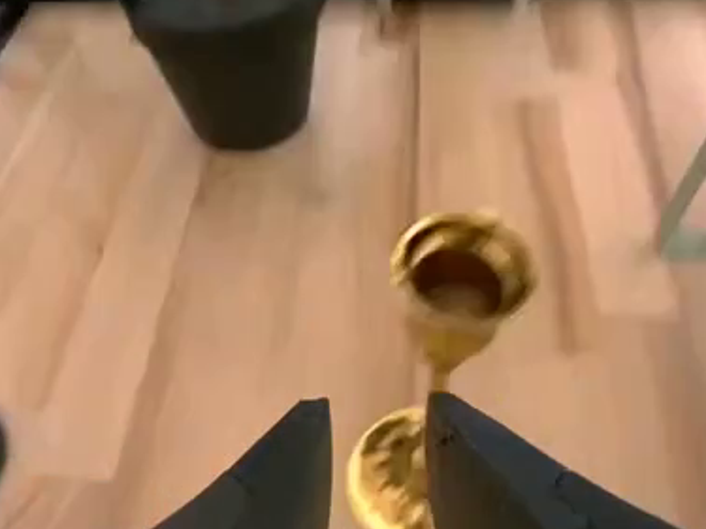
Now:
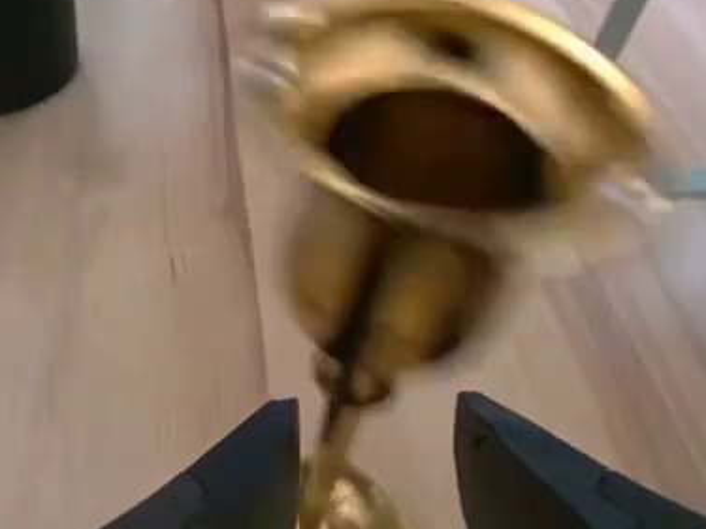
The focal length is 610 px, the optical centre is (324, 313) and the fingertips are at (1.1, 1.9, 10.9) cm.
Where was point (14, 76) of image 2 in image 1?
[266, 127]
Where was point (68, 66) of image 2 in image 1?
[300, 119]
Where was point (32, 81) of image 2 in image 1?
[277, 130]
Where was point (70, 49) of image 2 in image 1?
[303, 110]
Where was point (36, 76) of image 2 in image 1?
[280, 127]
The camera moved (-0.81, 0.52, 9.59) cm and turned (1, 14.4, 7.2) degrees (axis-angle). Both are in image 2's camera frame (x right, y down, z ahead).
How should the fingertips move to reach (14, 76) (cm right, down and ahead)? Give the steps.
In image 1: (266, 127)
Lens distortion: small
Corrected for the turn = (266, 127) rotated by (-1, -14.4, -7.2) degrees = (81, 147)
Disparity in y = 147 − 76 = 71 px
Pixels from centre = 147 − 313 = -166 px
Depth = (focal length × move down − pixels from centre × move ahead) / disparity = (610 × 0.52 − (-166) × 9.59) / 71 = (317.2 − (-1591.94)) / 71 = 1909.14 / 71 = 26.9 cm
Right of the camera ≈ -13.8 cm
Down from the camera ≈ -10.6 cm
Offset = (right, down, depth) − fingertips = (-13.8, -10.6, 26.9) − (1.1, 1.9, 10.9) = (-14.9, -12.5, 16.0) cm
Between the fingers? no
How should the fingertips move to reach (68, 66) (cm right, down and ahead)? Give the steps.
In image 1: (300, 119)
Lens distortion: small
Corrected for the turn = (300, 119) rotated by (-1, -14.4, -7.2) degrees = (117, 136)
Disparity in y = 136 − 66 = 70 px
Pixels from centre = 136 − 313 = -177 px
Depth = (focal length × move down − pixels from centre × move ahead) / disparity = (610 × 0.52 − (-177) × 9.59) / 70 = (317.2 − (-1697.43)) / 70 = 2014.63 / 70 = 28.8 cm
Right of the camera = (x − centre x) × depth / focal length = (68 − 324) × 28.8 / 610 = -12.1 cm
Down from the camera = (y − centre y) × depth / focal length = (66 − 313) × 28.8 / 610 = -11.7 cm
Offset = (right, down, depth) − fingertips = (-12.1, -11.7, 28.8) − (1.1, 1.9, 10.9) = (-13.2, -13.6, 17.9) cm
Between the fingers? no
